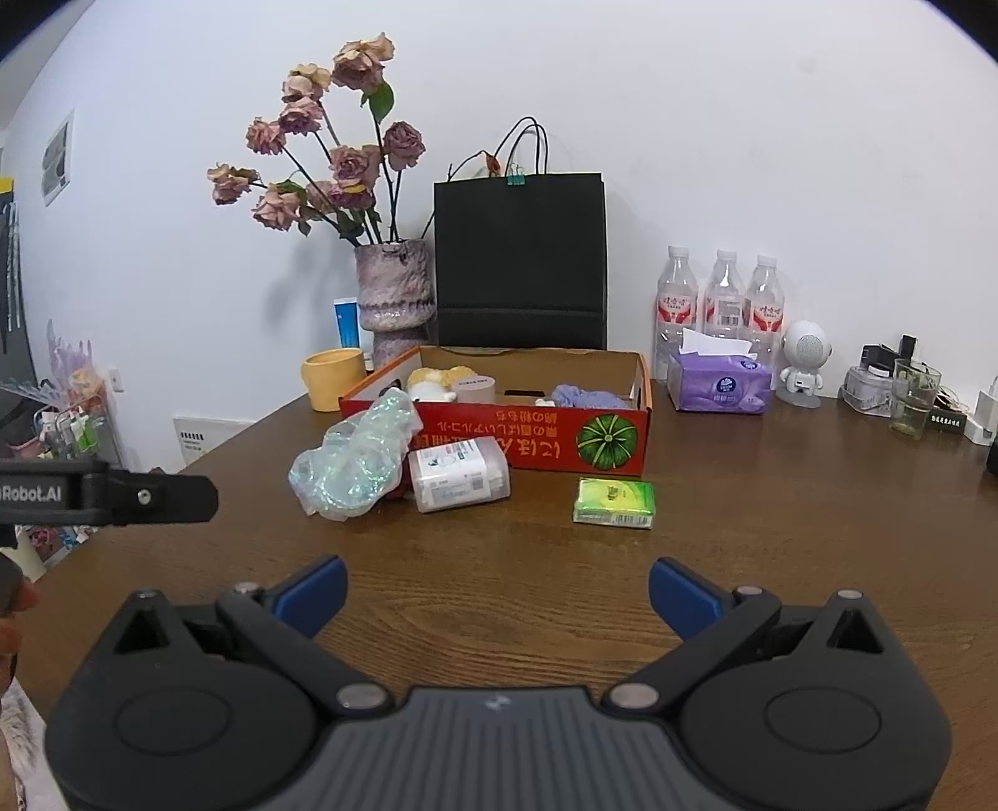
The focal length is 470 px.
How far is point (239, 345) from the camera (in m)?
0.993
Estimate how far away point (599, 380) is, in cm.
63.5
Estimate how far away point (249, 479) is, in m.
0.482
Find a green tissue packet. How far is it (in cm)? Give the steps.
Pixel: (614, 502)
Edge pixels: (575, 499), (654, 506)
Apparent size = √((654 − 575)² + (506 − 499)²) = 79 px
True size ≈ 6.7 cm
Depth = focal length × true size ÷ apparent size = 470 × 6.7 ÷ 79 = 39.9 cm
